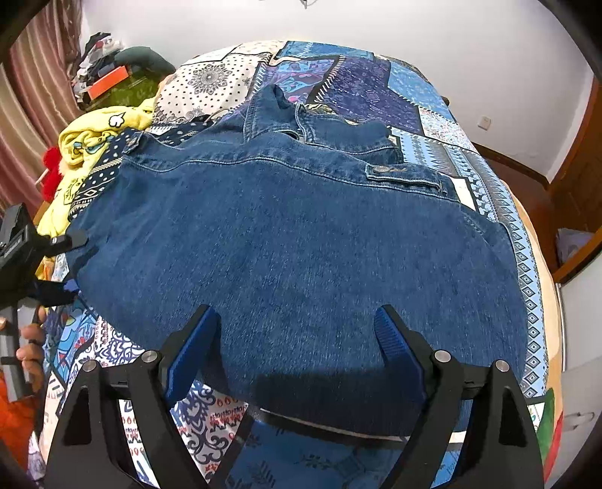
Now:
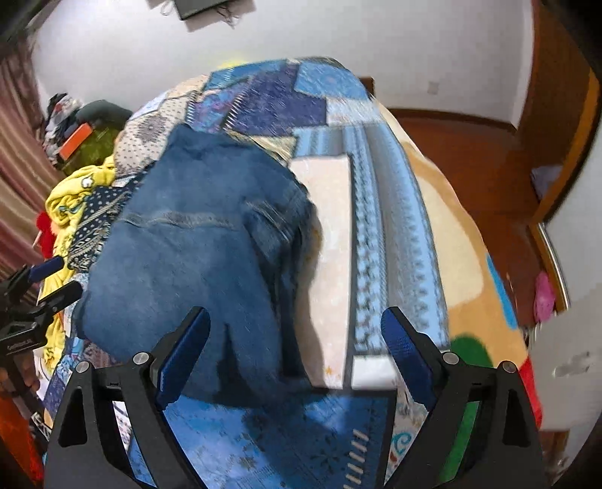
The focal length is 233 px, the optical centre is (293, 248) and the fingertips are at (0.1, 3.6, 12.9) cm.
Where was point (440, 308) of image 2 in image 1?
[545, 363]
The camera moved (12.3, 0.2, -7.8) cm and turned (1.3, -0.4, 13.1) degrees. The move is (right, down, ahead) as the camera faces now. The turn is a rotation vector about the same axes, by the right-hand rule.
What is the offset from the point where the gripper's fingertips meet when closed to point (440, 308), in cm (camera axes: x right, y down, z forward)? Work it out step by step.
Match in image 1: (545, 363)
Lens distortion: too large to triangulate
Depth ~ 16.5 cm
Right of the camera ~ 12.5 cm
Down from the camera ~ 5.1 cm
From the fingertips = (right, down, depth) - fingertips = (12.5, 5.1, 16.5) - (0.1, 3.6, 12.9) = (12.4, 1.5, 3.6) cm
If I closed now, would that point be between the fingertips? no
